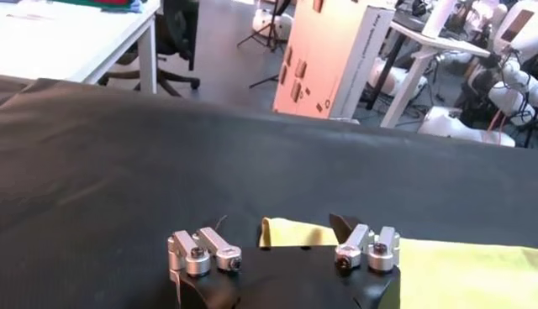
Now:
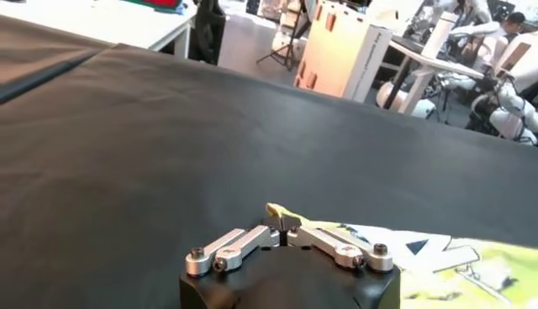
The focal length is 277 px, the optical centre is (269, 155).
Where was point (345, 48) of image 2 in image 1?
[338, 33]
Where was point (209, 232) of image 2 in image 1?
out of view
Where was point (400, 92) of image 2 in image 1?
[393, 70]
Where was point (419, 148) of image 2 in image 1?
[472, 197]
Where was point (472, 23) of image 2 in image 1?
out of view
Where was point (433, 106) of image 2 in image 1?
[425, 80]
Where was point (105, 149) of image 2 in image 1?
out of view
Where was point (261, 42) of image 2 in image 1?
[239, 22]
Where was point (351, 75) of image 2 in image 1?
[348, 66]
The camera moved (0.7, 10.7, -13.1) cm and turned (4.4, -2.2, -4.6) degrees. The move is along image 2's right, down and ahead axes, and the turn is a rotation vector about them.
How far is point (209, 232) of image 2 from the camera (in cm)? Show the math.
Same point in image 1: out of view, so can't triangulate
Estimated depth ≈ 21.6 cm
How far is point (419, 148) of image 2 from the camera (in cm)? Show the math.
Same point in image 1: (472, 197)
Lens distortion: small
Without the rotation = (472, 197) rotated by (-4.4, 2.2, 4.6) degrees = (487, 238)
Parallax in y = 238 - 148 = 90 px
Pixels from centre = 238 - 155 = 83 px
Depth = (focal length * move down - pixels from centre * move ahead) / parallax = (277 * 10.7 - 83 * (-13.1)) / 90 = (2963.9 - (-1087.3)) / 90 = 4051.2 / 90 = 45.0 cm
